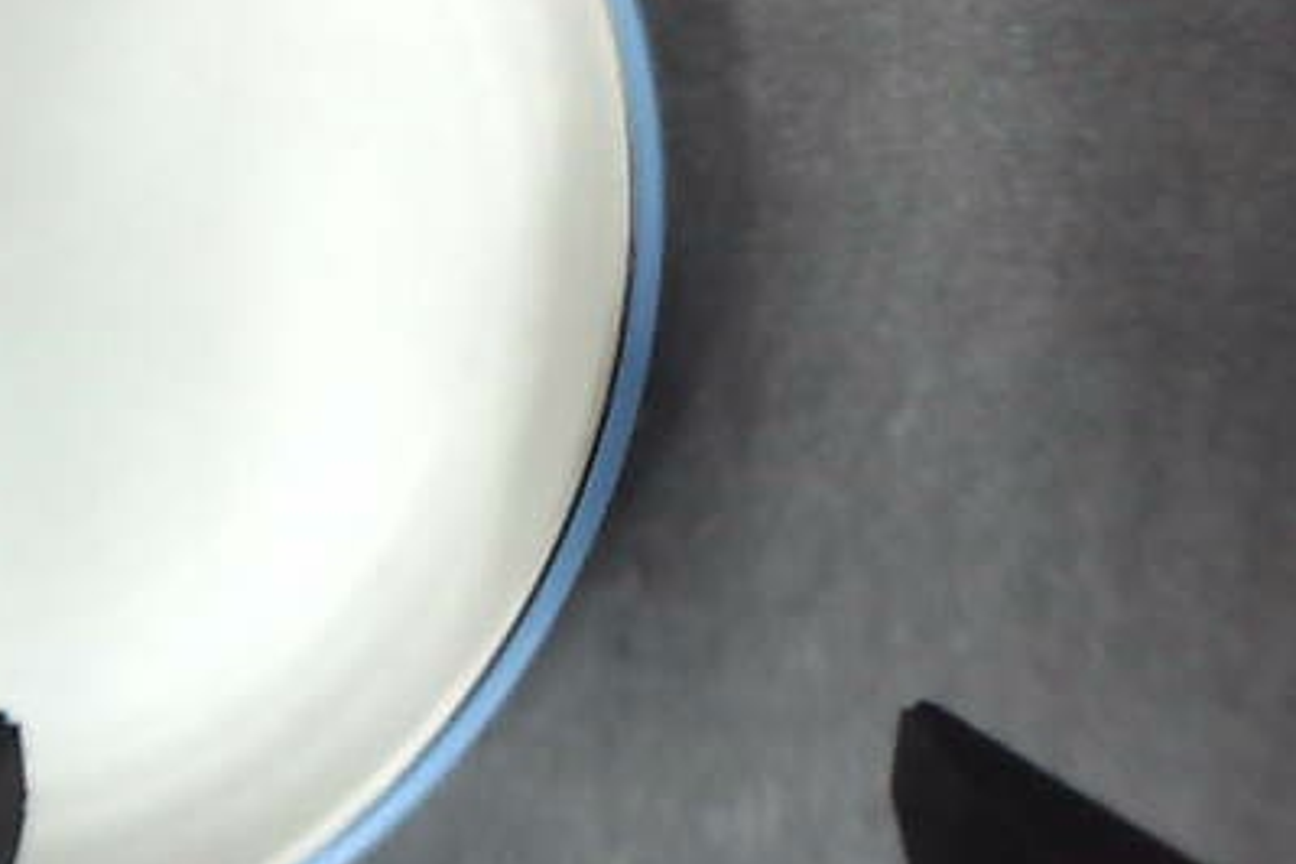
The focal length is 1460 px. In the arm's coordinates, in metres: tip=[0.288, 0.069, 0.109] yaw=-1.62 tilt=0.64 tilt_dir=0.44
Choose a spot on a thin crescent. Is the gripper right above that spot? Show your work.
Thin crescent: pixel (651, 232)
Going straight down, the gripper lands at: (653, 725)
Error right in the picture ≈ 0.006 m
Error up in the picture ≈ 0.061 m
Picture right, in the arm's axes = (cos(yaw), sin(yaw)) = (cos(-1.62), sin(-1.62)) = (-0.049, -0.999)
Picture up, in the arm's axes = (-sin(yaw), cos(yaw)) = (0.999, -0.049)
Move = error right × picture right + error up × picture up = 0.006 × (-0.049, -0.999) + 0.061 × (0.999, -0.049) = (0.061, -0.009) m
Goal = tip + move = (0.288, 0.069) + (0.061, -0.009) = (0.349, 0.060) m
Distance to move = √(0.061² + (-0.009)²) = 0.062 m
Lined up (within 0.02 m)? 0.062 ≥ 0.02, so no
